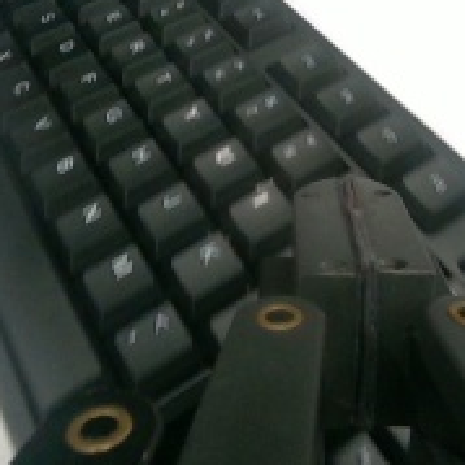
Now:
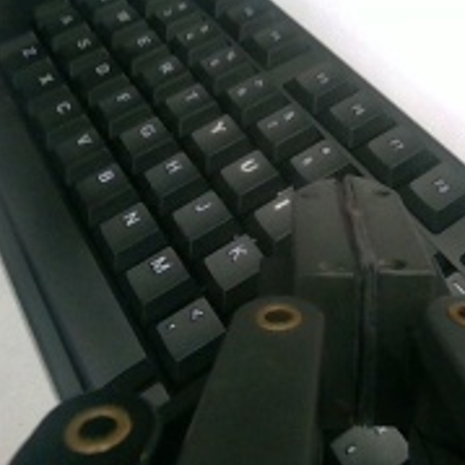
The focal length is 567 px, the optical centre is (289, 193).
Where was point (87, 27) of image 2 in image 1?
[52, 0]
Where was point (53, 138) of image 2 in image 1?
[8, 122]
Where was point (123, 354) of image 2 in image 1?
[75, 366]
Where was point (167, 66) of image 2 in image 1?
[138, 44]
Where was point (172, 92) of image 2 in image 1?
[143, 73]
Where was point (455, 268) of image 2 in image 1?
[455, 275]
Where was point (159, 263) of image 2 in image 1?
[121, 265]
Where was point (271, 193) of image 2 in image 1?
[249, 186]
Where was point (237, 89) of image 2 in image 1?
[214, 71]
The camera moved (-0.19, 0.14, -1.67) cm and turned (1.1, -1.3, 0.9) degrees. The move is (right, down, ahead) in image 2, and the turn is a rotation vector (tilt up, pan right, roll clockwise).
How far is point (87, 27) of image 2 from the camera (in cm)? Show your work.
Same point in image 1: (52, 0)
Lens distortion: small
With the camera's turn undone = (52, 0) rotated by (-1.1, 1.3, -0.9) degrees = (66, 17)
Parallax in x = 66 − 87 = -21 px
Pixels from centre = 66 − 289 = -223 px
Depth = (focal length × move right − pixels from centre × move ahead) ÷ parallax = (567 × (-0.19) − (-223) × (-1.67)) ÷ (-21) = (-107.73 − 372.41) ÷ (-21) = -480.14 ÷ (-21) = 22.9 cm
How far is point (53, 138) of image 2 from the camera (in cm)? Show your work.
Same point in image 1: (8, 122)
Lens distortion: small
With the camera's turn undone = (8, 122) rotated by (-1.1, 1.3, -0.9) degrees = (23, 138)
Parallax in x = 23 − 53 = -30 px
Pixels from centre = 23 − 289 = -266 px
Depth = (focal length × move right − pixels from centre × move ahead) ÷ parallax = (567 × (-0.19) − (-266) × (-1.67)) ÷ (-30) = (-107.73 − 444.22) ÷ (-30) = -551.95 ÷ (-30) = 18.4 cm
